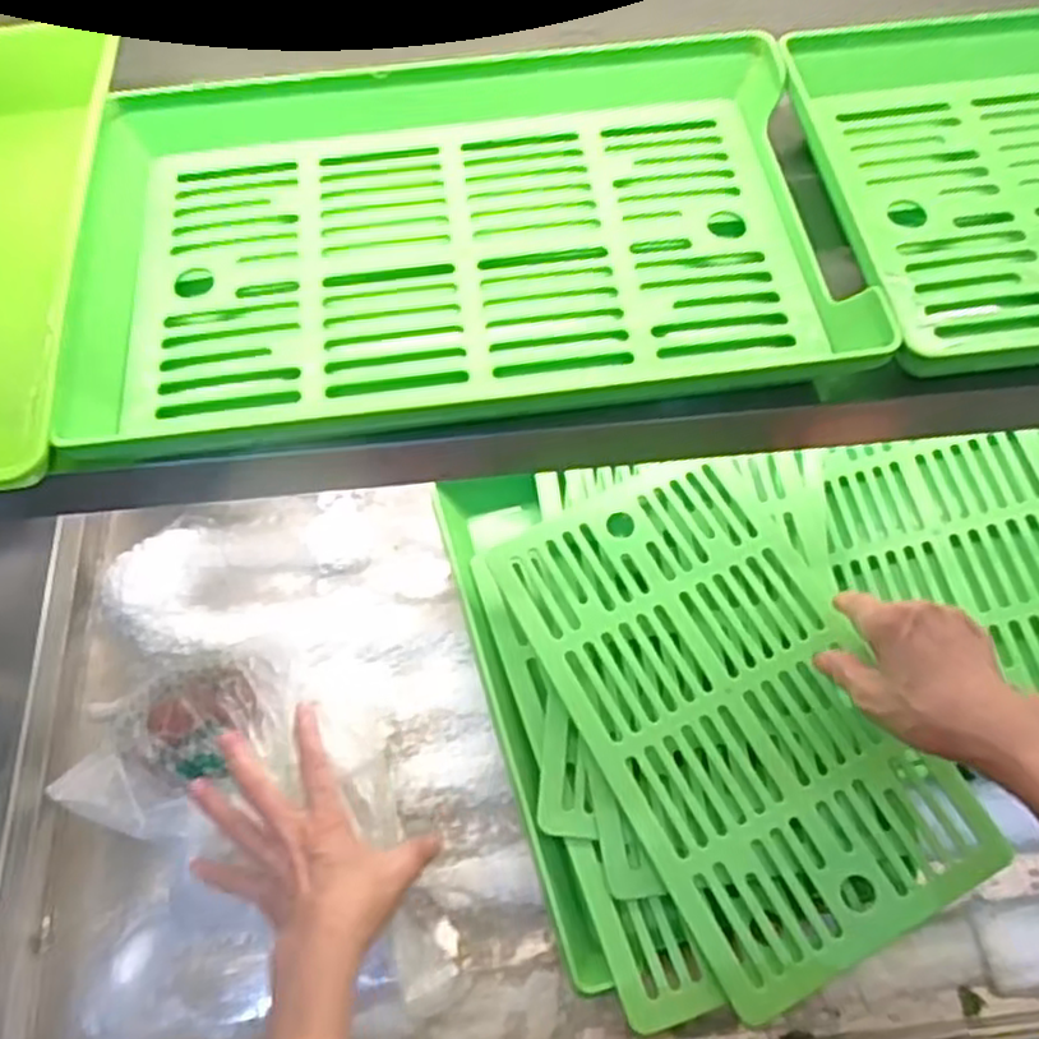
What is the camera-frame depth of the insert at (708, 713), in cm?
54.1
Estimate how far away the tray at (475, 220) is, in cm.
42.8
